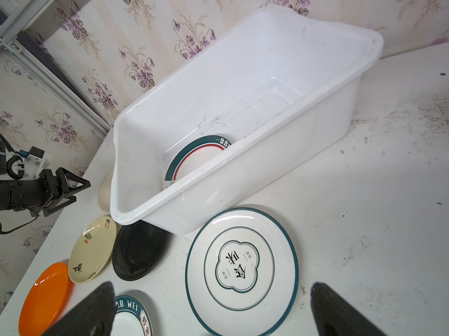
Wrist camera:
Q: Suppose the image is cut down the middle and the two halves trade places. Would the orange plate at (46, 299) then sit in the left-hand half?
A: no
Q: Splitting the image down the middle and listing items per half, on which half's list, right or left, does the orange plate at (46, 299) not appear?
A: right
